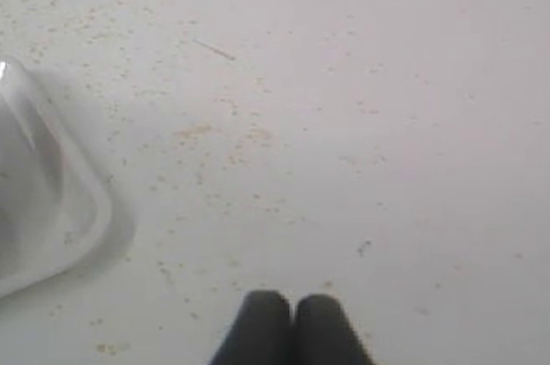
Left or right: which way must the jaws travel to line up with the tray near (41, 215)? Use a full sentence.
The lateral correction needed for the tray near (41, 215) is to the left.
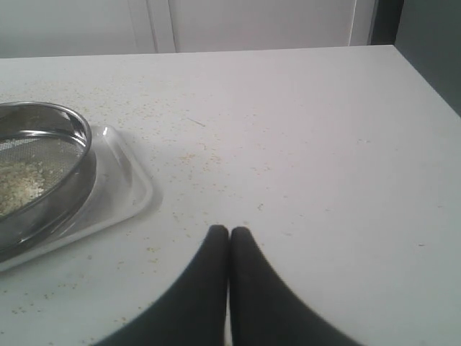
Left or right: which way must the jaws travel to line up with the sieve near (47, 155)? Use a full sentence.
The lateral correction needed for the sieve near (47, 155) is to the left.
